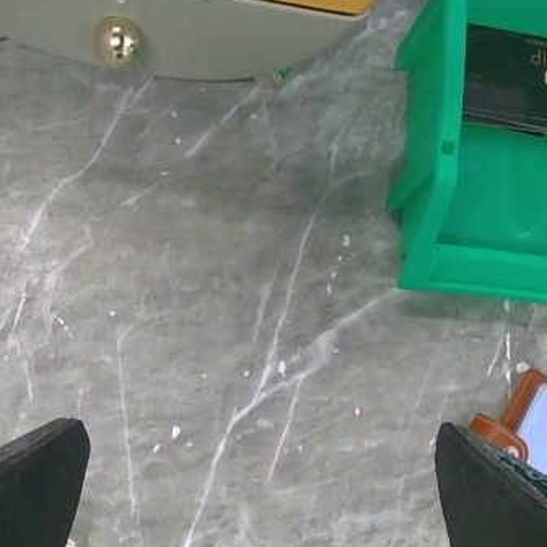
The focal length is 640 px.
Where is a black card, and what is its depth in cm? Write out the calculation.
Position in the image: (520, 74)
Endpoints: (515, 131), (520, 32)
Size in the image = sqrt((520 - 515)**2 + (131 - 32)**2) = 99 px
Real size ~ 6.0 cm
Distance from the camera = focal length * real size / size in the image = 640 * 6.0 / 99 = 38.8 cm
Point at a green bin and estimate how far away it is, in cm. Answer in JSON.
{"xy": [526, 217], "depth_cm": 38.8}
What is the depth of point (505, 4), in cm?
36.3
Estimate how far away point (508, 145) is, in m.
0.392
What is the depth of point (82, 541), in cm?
32.5
